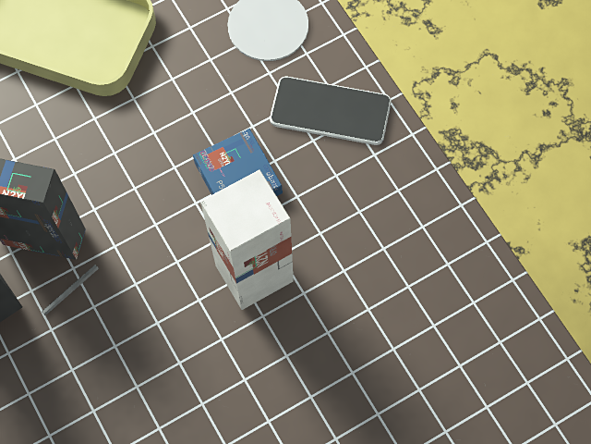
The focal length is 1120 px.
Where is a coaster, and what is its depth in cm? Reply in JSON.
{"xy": [268, 28], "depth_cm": 145.1}
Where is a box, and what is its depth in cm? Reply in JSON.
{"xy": [235, 163], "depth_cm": 135.7}
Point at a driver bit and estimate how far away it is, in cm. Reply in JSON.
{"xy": [69, 289], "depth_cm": 132.1}
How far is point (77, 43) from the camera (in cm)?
144.7
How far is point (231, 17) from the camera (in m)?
1.46
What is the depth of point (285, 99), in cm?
140.7
